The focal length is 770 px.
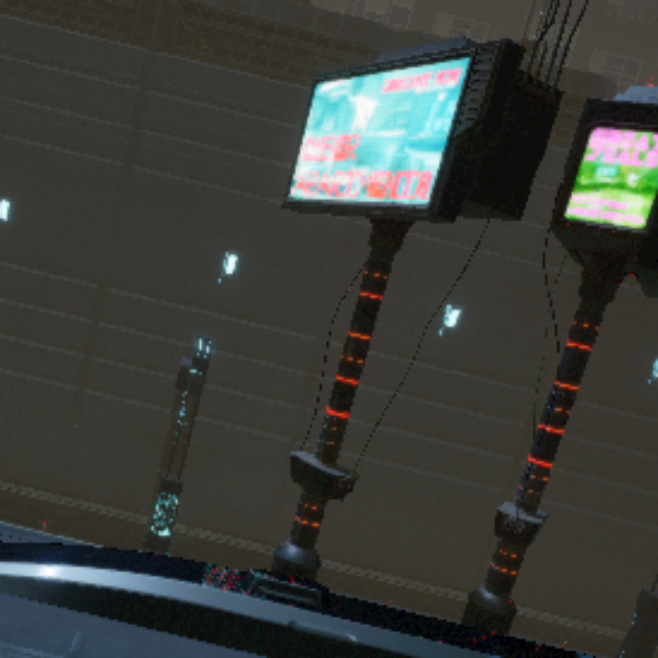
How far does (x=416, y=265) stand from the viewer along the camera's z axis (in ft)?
69.2

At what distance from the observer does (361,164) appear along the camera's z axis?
28.1 ft

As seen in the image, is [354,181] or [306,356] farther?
[306,356]

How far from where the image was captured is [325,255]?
21.0m

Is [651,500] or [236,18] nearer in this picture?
[236,18]

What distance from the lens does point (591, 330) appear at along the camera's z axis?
922 centimetres

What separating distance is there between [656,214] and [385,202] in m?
2.45

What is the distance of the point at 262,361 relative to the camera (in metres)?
20.8

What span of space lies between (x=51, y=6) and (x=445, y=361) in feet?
45.2

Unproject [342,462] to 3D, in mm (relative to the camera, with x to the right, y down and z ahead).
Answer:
(259, 3716, 21134)

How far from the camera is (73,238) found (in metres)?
20.0

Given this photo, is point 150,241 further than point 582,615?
No

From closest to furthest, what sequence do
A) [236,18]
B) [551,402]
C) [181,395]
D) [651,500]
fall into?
[551,402] → [181,395] → [236,18] → [651,500]

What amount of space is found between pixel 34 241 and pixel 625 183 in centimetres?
1586

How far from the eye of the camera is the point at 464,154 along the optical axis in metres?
7.64

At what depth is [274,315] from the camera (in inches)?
822

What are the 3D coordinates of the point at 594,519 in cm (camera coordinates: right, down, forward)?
(705, 535, 2214)

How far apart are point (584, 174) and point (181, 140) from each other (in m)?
13.8

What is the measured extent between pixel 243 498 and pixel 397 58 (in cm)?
1494

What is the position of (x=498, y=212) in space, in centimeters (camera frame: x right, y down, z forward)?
(154, -106, 805)

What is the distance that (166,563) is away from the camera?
4359 mm

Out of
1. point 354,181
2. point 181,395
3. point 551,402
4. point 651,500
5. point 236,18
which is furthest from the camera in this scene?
point 651,500

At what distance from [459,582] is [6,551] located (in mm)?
19565
